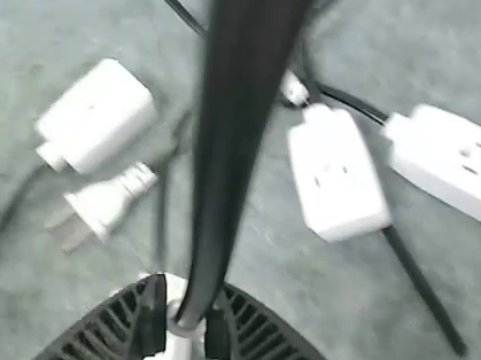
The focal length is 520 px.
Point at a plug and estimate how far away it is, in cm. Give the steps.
Pixel: (471, 169)
Edge pixels: (435, 195), (473, 123)
Apparent size = √((473 − 435)² + (195 − 123)²) = 81 px
Actual size ≈ 3.3 cm
Distance = focal length × actual size ÷ apparent size = 520 × 3.3 ÷ 81 = 21.2 cm
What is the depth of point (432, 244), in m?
0.22
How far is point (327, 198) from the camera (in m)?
0.21
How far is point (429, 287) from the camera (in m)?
0.22
